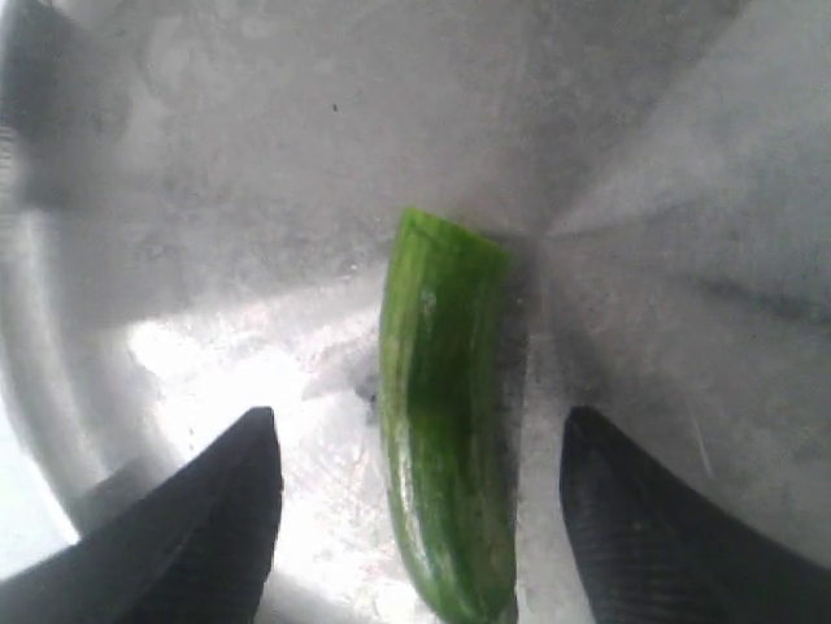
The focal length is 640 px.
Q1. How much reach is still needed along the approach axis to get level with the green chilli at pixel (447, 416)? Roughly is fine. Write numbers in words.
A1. six millimetres

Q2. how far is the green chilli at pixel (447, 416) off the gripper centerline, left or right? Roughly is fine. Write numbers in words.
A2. five millimetres right

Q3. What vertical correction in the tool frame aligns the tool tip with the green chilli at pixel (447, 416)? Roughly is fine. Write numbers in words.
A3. four millimetres up

